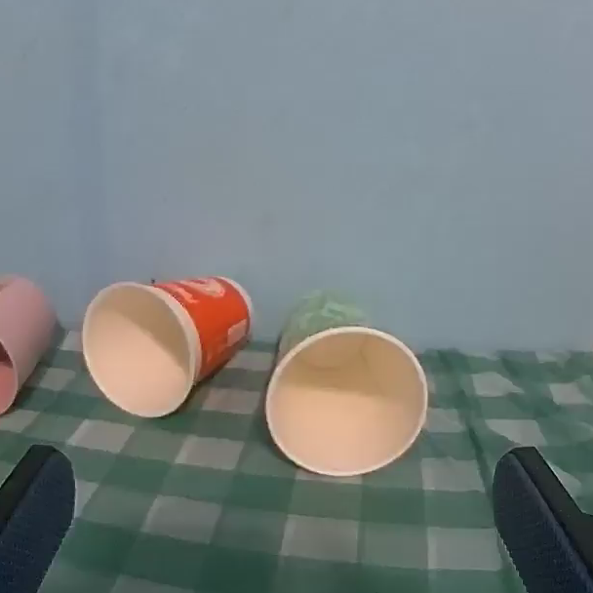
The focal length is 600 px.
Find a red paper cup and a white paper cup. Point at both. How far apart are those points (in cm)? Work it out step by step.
Red paper cup: at (149, 338), depth ~ 41.0 cm
White paper cup: at (349, 392), depth ~ 37.3 cm
Gap across the image ~ 13.8 cm
Depth gap = 41.0 - 37.3 = 3.7 cm
Straight-line distance = sqrt(gap across the image**2 + depth gap**2) = sqrt(13.8**2 + 3.7**2) = 14.3 cm
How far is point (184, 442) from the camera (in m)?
0.349
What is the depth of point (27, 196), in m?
0.456
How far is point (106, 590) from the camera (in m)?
0.237
